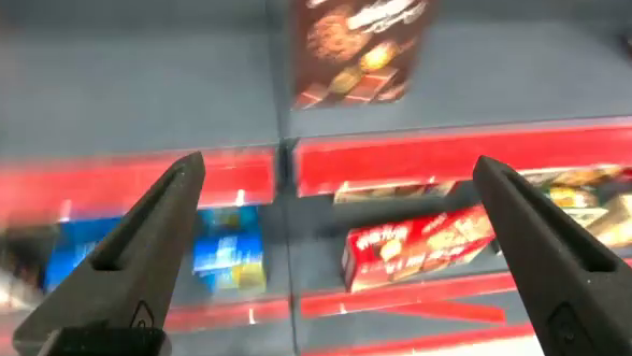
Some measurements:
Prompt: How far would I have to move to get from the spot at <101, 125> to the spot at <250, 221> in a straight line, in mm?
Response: 350 mm.

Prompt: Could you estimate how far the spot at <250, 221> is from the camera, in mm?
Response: 596 mm.

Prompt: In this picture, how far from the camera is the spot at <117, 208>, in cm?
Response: 26.8 cm.

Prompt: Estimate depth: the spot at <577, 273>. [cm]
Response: 7.6 cm.

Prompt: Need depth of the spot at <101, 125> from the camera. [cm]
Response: 27.0 cm.

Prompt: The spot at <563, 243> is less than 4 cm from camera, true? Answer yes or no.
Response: No.

